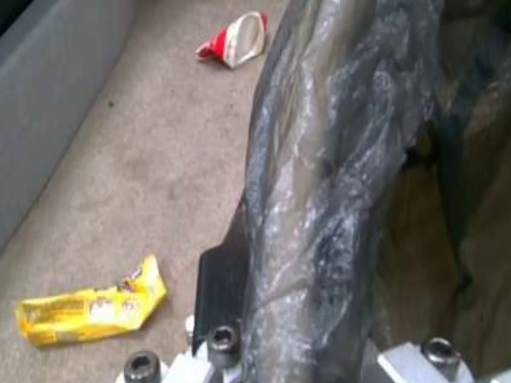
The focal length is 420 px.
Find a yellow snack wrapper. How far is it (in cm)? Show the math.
Position in the image: (91, 309)
Endpoints: (22, 335), (164, 284)
Size in the image = √((164 - 22)² + (335 - 284)²) = 151 px
Physical size ≈ 19.0 cm
Depth = focal length × physical size / size in the image = 420 × 19.0 / 151 = 52.8 cm
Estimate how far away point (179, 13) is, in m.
1.065
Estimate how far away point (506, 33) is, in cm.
17.4
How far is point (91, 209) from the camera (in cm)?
70.3
